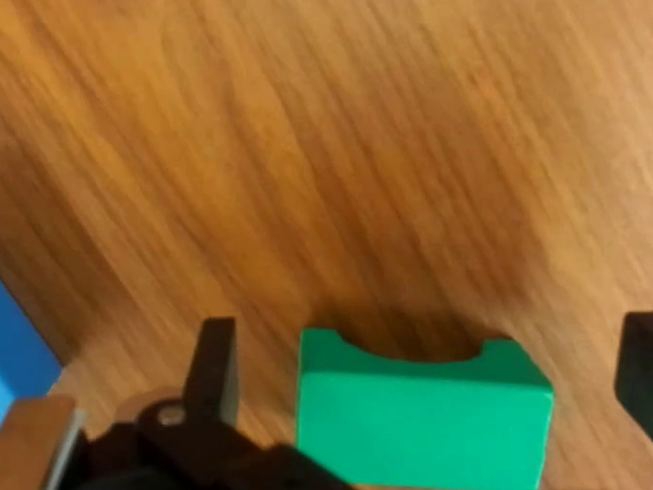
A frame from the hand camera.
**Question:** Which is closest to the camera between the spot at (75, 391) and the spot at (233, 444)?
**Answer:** The spot at (233, 444).

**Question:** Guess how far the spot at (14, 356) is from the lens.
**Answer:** 177 mm.

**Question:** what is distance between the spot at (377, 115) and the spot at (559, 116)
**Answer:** 46 mm.

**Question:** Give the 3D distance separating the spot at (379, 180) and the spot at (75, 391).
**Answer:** 103 mm.

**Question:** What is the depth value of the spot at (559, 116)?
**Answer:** 181 mm.

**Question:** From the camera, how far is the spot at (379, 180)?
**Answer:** 184 mm.

